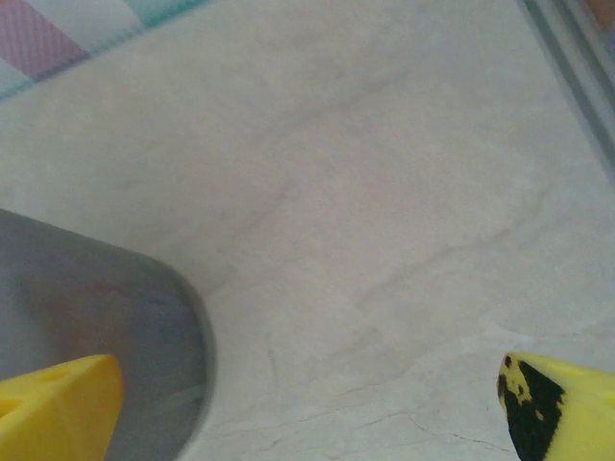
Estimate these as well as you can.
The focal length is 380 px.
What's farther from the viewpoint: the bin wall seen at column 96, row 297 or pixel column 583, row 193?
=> Pixel column 583, row 193
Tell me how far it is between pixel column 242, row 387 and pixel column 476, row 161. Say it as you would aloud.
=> Two hundred seventy-five millimetres
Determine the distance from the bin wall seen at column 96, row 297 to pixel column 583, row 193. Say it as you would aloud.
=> Three hundred fifty-seven millimetres
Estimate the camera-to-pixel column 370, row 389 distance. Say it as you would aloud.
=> Two hundred ninety-seven millimetres
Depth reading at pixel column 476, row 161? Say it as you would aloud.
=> Three hundred twelve millimetres
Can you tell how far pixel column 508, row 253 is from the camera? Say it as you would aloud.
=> Two hundred ninety-one millimetres
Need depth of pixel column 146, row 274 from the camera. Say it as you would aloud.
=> Three hundred sixteen millimetres
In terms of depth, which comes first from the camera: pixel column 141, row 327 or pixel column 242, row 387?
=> Pixel column 141, row 327
